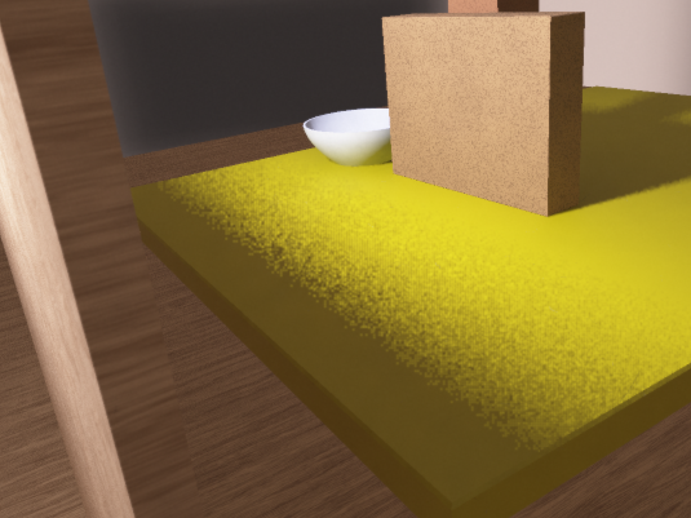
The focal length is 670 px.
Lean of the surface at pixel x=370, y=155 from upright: 41°
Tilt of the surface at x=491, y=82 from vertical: 0°
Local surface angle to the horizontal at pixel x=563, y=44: 90°
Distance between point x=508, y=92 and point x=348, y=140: 252 millimetres
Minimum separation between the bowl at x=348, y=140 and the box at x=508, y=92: 18 millimetres
